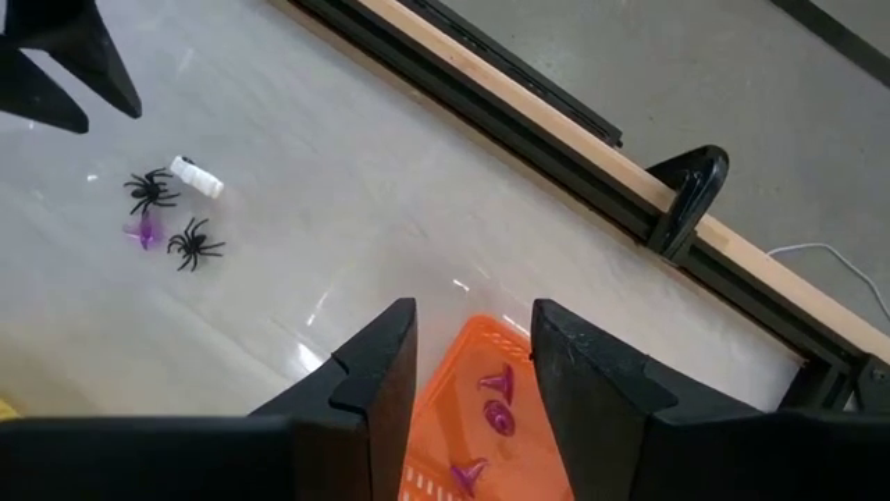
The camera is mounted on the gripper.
(1) Horizontal alignment with the black frame rail located at <832, 377> requires moving which way, left or right? Reply in plain English.
Solution: From what I can see, right.
(2) can u tell if the small black plastic spider located at <189, 241> is left or right of gripper
Reply in plain English.
Solution: Pretty sure it's left.
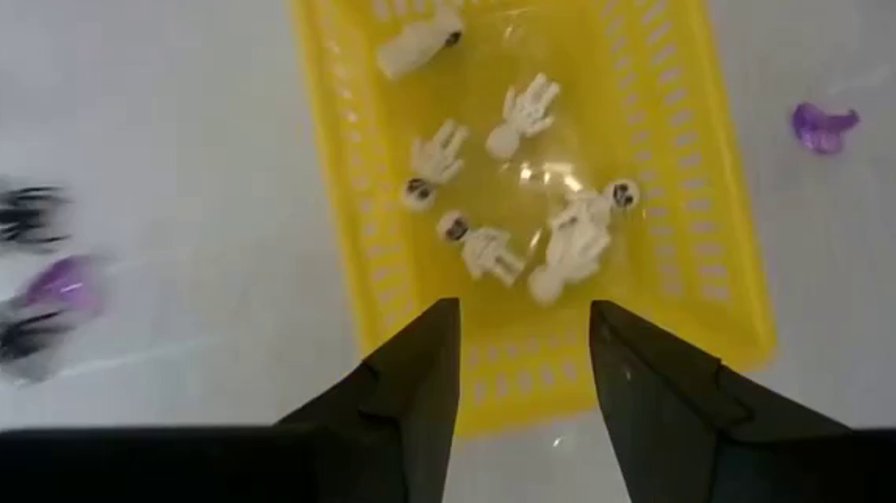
(3) Horizontal alignment with the small purple trinket located at <818, 127> requires moving which way, left or right? Reply in plain English.
Solution: From what I can see, right.
(4) can u tell if the yellow basket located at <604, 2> is left or right of gripper
Reply in plain English.
Solution: Pretty sure it's right.
